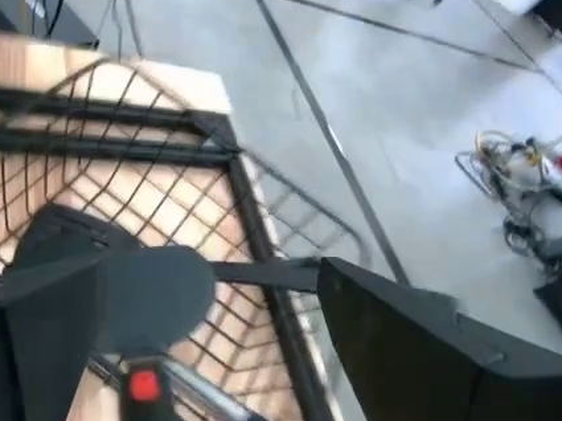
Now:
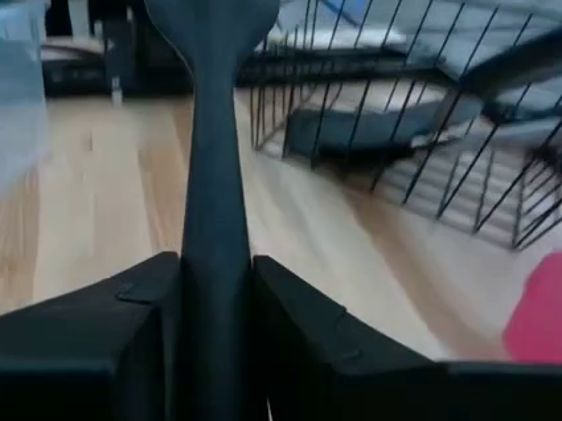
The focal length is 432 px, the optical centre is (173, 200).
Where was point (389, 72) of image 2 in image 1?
[177, 160]
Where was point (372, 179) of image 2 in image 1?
hidden
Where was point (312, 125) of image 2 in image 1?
[47, 244]
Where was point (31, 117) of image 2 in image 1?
out of view
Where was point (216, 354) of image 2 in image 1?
moved
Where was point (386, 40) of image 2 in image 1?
[194, 104]
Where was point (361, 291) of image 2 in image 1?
out of view
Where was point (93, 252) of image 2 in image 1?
out of view
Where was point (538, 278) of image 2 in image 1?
out of view
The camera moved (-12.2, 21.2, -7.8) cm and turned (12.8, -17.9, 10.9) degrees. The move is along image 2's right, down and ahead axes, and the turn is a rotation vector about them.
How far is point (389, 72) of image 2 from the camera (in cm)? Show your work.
Same point in image 1: (177, 160)
Lens distortion: small
With the camera's turn undone = (177, 160) rotated by (-12.8, 17.9, -10.9) degrees = (318, 244)
Disparity in y = 244 - 72 = 172 px
Pixels from centre = 244 - 200 = 44 px
Depth = (focal length × move down - pixels from centre × move ahead) / disparity = (432 × 21.2 - 44 × (-7.8)) / 172 = (9158.4 - (-343.2)) / 172 = 9501.6 / 172 = 55.2 cm
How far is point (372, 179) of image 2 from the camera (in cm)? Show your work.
Same point in image 1: hidden, so can't triangulate
Depth by eye ≈ 40.5 cm
